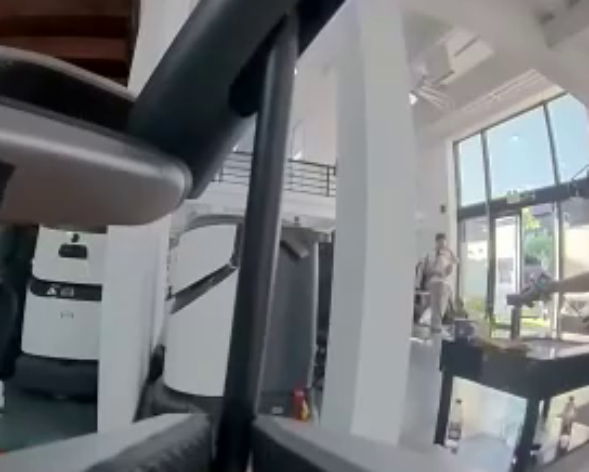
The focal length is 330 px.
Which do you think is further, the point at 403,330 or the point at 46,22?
the point at 46,22

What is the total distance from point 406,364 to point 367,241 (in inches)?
17.72

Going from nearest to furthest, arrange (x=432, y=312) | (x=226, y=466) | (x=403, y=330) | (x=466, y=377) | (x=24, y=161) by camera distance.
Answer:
(x=24, y=161) < (x=226, y=466) < (x=403, y=330) < (x=466, y=377) < (x=432, y=312)

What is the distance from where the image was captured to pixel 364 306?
104.7 cm

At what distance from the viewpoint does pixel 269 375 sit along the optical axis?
4.470ft

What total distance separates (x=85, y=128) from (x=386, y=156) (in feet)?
3.718

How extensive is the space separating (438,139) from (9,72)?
23.493 ft

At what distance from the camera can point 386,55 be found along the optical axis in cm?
118.7

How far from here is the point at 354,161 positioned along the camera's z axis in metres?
1.173

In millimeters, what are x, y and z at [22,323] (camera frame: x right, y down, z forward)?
(-1453, 472, 1351)

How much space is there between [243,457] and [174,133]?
11.5 centimetres

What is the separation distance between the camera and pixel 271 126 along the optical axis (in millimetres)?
108

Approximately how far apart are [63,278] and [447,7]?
2639 millimetres

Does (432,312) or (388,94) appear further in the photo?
(432,312)

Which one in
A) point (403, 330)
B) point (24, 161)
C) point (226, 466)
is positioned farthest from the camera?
point (403, 330)

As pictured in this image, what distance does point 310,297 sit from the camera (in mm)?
1478

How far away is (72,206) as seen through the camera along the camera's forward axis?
0.080 metres

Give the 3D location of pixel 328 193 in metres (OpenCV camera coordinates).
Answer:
(0.620, -0.771, 6.018)

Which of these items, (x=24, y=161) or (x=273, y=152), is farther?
(x=273, y=152)

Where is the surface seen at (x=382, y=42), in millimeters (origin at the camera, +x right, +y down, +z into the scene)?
(360, -752, 1191)

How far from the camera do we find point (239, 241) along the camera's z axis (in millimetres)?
1424

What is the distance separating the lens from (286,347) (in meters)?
1.410

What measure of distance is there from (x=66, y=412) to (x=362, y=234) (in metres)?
1.640
